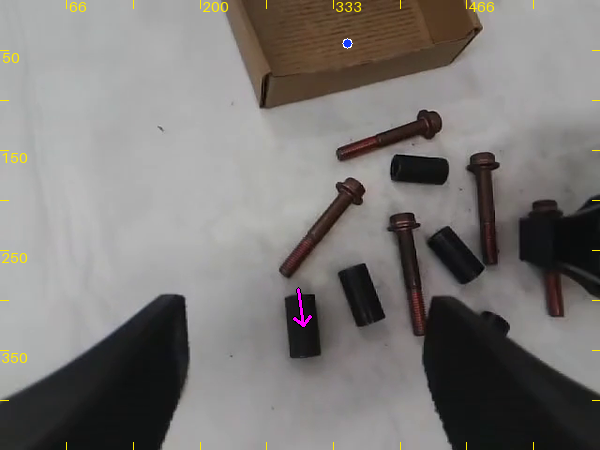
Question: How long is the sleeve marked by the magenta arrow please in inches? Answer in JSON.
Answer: {"result_in": 1.3}

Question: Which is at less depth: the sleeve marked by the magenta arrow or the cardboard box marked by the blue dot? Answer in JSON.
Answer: {"result": "sleeve"}

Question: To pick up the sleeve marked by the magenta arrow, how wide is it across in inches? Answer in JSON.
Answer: {"result_in": 0.7}

